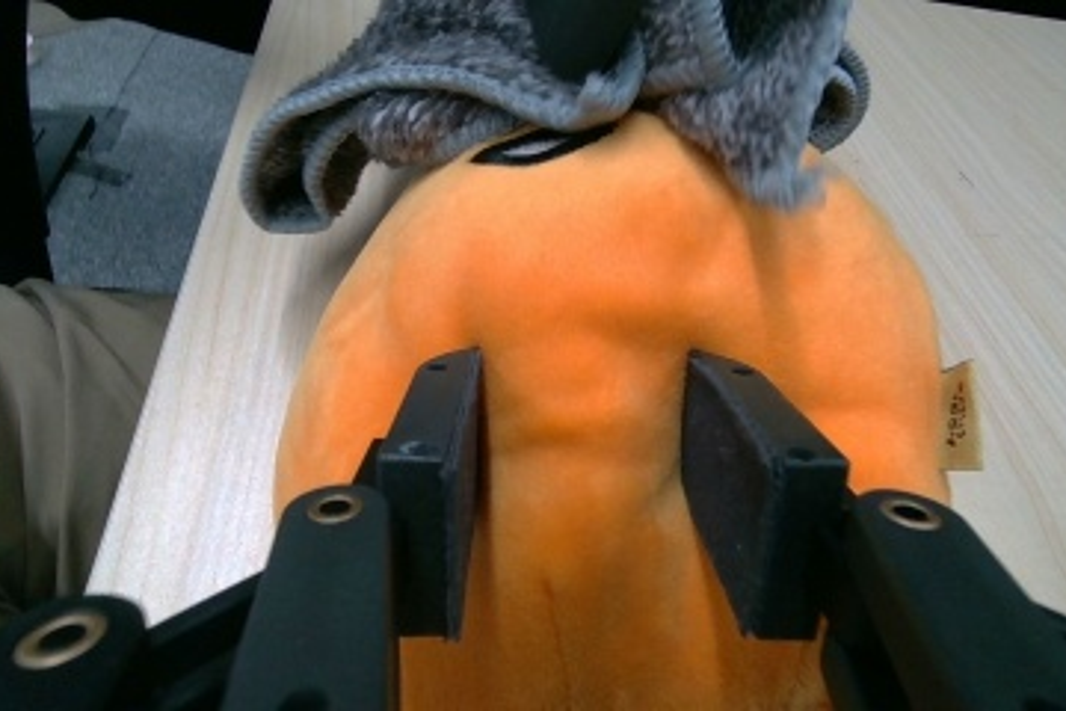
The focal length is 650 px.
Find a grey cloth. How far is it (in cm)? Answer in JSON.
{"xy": [741, 66], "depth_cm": 9.7}
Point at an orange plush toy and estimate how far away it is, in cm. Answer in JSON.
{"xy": [629, 238], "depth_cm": 9.8}
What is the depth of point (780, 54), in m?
0.100
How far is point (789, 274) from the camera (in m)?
0.101
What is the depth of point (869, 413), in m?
0.096
